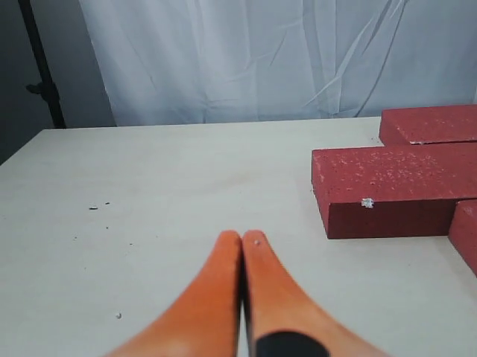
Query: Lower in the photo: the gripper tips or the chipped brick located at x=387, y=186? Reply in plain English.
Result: The gripper tips are lower in the photo.
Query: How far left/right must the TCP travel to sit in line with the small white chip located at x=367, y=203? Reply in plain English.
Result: The lateral move that lines the hand up with the small white chip located at x=367, y=203 is 13.4 centimeters to the right.
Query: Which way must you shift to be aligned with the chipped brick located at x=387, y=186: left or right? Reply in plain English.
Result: Measured against the claw, the chipped brick located at x=387, y=186 lies right.
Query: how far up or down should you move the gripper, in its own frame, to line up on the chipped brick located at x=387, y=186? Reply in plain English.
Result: The up/down move of the end effector in its own frame that lines it up with the chipped brick located at x=387, y=186 is 9.4 centimeters down.
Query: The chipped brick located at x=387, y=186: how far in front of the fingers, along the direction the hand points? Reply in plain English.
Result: The forward distance from the fingertips along the tool axis to the chipped brick located at x=387, y=186 is 26.6 centimeters.
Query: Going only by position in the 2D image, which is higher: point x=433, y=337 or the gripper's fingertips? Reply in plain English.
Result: The gripper's fingertips are higher in the 2D image.
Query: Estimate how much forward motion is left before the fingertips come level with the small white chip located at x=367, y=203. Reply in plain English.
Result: Along the tool axis, the small white chip located at x=367, y=203 sits beyond the tool tip by 24.3 centimeters.
